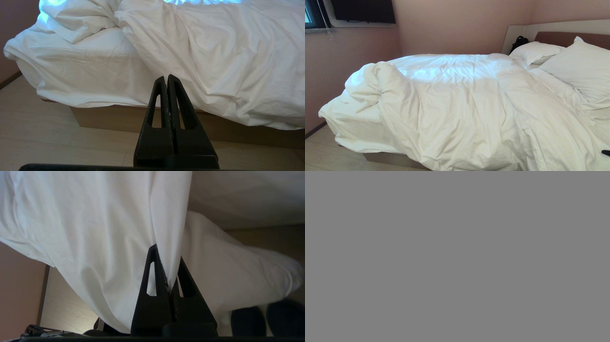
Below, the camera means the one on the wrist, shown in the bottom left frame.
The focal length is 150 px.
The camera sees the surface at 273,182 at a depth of 9.3 inches.
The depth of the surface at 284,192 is 10.0 inches.
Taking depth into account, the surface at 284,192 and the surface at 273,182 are 1.5 inches apart.
